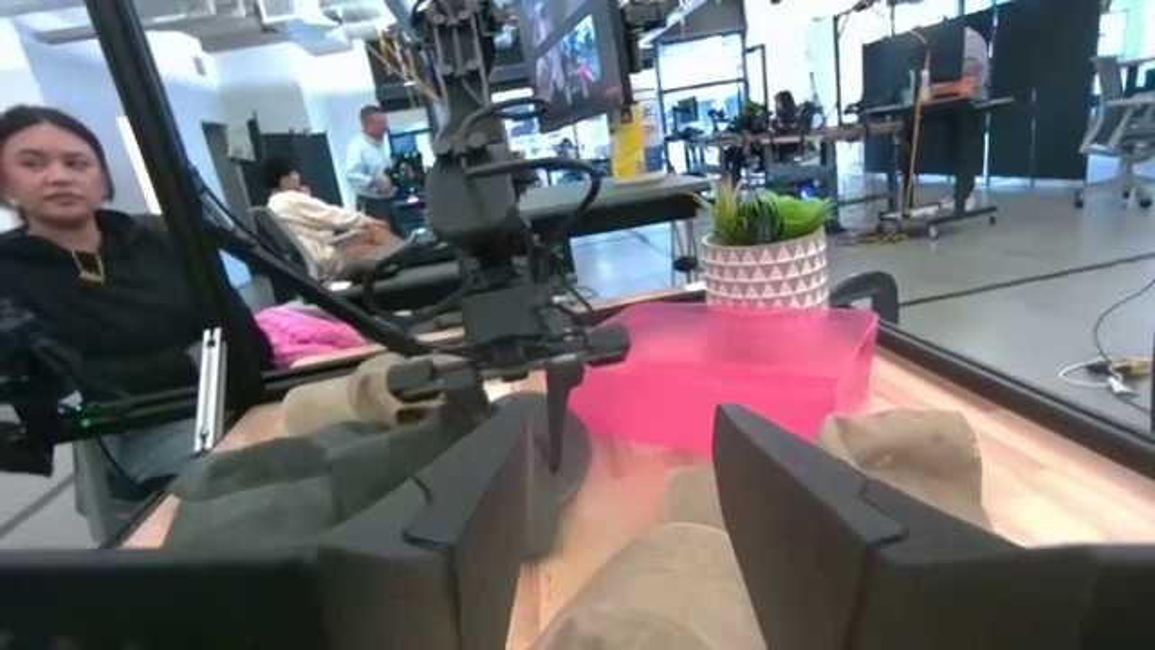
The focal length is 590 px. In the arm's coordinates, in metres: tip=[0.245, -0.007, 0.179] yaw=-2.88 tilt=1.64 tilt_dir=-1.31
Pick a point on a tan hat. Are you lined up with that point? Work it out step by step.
Tan hat: at (912, 448)
Spot straight below the gripper: below the picture
Error right in the picture ≈ 0.169 m
Error up in the picture ≈ 0.208 m
Picture right, in the arm's axes = (cos(yaw), sin(yaw)) = (cos(-2.88), sin(-2.88)) = (-0.966, -0.259)
Picture up, in the arm's axes = (-sin(yaw), cos(yaw)) = (0.259, -0.966)
Move = error right · picture right + error up · picture up = 0.169 · (-0.966, -0.259) + 0.208 · (0.259, -0.966) = (-0.109, -0.245) m
New position = tip + move = (0.245, -0.007) + (-0.109, -0.245) = (0.136, -0.252) m
Length of the move = √((-0.109)² + (-0.245)²) = 0.268 m
Lined up (within 0.02 m)? 0.268 ≥ 0.02, so no
